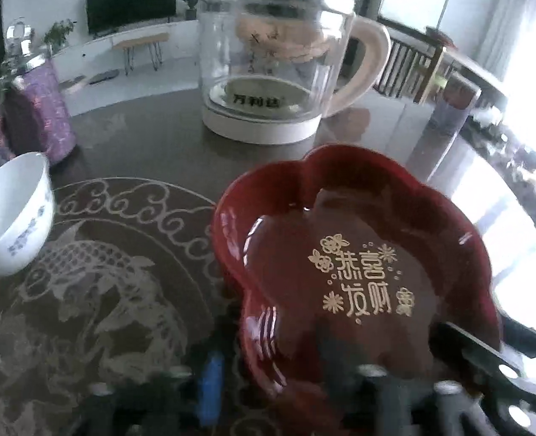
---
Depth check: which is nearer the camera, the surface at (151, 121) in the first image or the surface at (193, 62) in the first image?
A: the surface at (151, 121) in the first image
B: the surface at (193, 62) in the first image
A

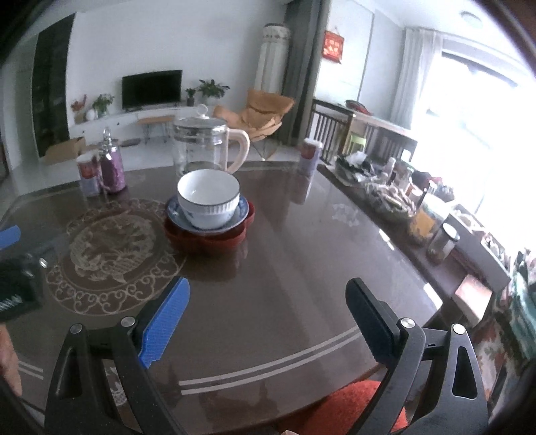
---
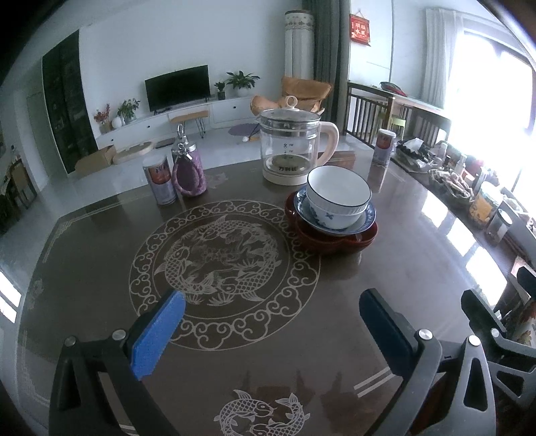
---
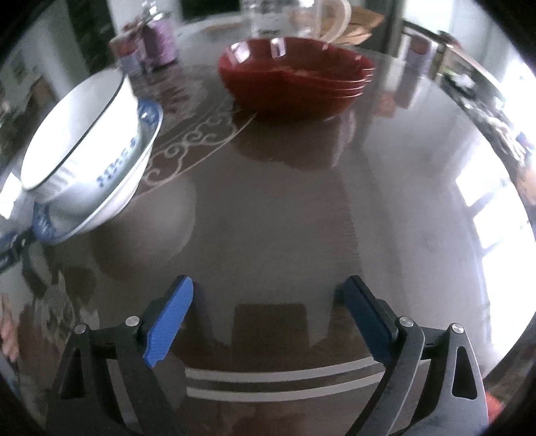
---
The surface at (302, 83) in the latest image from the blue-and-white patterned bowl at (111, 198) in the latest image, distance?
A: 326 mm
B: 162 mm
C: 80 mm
B

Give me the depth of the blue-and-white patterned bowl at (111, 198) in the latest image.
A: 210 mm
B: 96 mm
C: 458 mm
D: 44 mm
B

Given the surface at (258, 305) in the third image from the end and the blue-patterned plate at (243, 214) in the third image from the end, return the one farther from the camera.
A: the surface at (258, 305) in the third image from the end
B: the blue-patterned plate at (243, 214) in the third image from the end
B

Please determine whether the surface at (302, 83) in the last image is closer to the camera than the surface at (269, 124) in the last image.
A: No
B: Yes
B

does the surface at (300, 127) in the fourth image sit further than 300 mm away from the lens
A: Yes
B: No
B

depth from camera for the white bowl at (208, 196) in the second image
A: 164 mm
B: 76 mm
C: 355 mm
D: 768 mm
C

